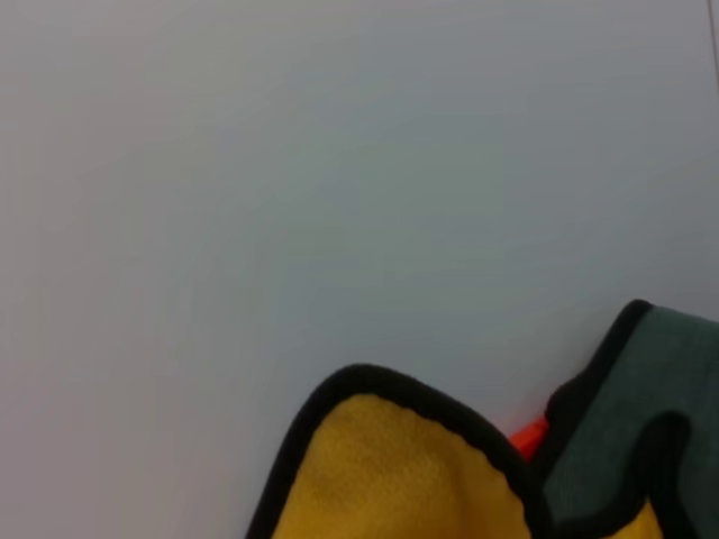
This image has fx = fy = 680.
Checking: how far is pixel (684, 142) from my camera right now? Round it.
Estimated at 0.31 m.
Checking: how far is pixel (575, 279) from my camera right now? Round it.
Estimated at 0.29 m.
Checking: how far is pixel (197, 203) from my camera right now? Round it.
Estimated at 0.26 m.
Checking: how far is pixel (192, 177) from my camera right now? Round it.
Estimated at 0.26 m.
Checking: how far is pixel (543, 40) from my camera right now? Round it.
Estimated at 0.30 m.
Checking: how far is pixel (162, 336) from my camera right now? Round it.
Estimated at 0.25 m.
